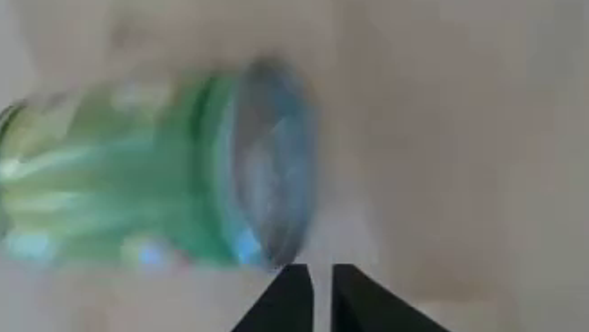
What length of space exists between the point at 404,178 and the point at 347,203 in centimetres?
2.4

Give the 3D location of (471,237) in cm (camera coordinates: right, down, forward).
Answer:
(6.2, 2.5, 20.6)

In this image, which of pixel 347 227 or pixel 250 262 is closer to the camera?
pixel 250 262

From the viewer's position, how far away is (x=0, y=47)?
0.267m

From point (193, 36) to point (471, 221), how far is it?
0.125 meters

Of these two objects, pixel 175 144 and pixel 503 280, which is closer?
pixel 175 144

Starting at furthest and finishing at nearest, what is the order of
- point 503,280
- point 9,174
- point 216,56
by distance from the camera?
point 216,56, point 503,280, point 9,174

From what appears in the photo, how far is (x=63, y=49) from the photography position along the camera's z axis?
25.3 cm

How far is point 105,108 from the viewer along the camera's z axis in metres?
0.177

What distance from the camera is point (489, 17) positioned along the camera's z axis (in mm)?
188

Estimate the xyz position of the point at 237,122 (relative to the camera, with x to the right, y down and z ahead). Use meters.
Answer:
(-0.016, -0.012, 0.166)

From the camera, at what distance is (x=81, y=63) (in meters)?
0.251

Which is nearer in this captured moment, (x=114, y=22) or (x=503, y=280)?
(x=503, y=280)

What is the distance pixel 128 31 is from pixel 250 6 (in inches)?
2.23

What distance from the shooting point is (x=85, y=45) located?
0.249 metres

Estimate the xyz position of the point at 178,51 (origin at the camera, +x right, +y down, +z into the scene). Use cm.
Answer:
(-4.6, -4.6, 23.2)

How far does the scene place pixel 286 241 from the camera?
0.683ft

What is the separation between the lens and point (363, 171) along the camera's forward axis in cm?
21.5

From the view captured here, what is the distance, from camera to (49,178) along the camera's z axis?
0.584 ft

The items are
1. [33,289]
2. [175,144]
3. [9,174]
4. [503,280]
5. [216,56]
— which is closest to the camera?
[175,144]

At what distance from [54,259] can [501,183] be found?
0.154 meters

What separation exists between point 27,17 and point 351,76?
152 mm

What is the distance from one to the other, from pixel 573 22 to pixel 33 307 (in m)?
0.277
